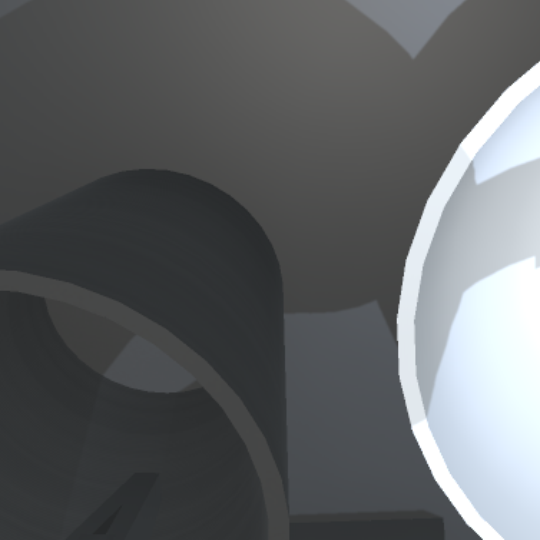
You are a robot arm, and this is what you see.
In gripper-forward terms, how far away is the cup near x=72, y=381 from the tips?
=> 6.7 cm
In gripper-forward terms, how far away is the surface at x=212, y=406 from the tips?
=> 6.4 cm
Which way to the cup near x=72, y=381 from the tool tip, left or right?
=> left
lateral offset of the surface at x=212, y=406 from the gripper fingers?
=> left by 5.0 cm
